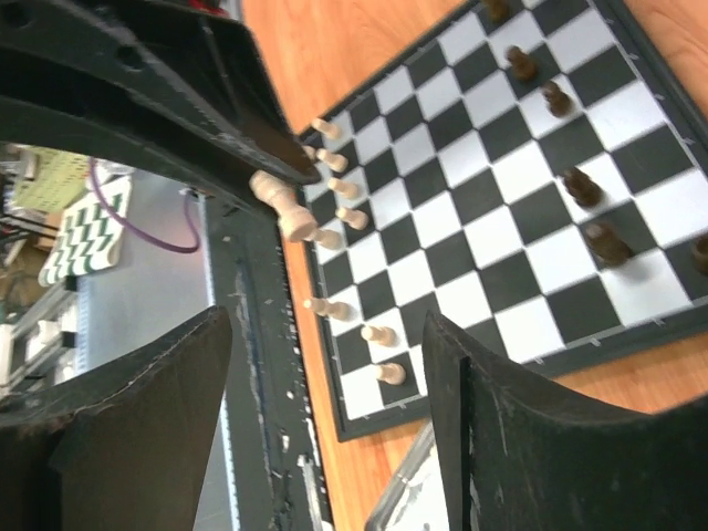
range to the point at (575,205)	31.1 cm
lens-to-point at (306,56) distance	57.0 cm
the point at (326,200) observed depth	46.1 cm
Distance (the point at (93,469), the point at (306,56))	57.6 cm
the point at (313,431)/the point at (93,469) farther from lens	the point at (313,431)
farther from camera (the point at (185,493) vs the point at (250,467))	the point at (250,467)
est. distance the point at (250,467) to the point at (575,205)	38.2 cm
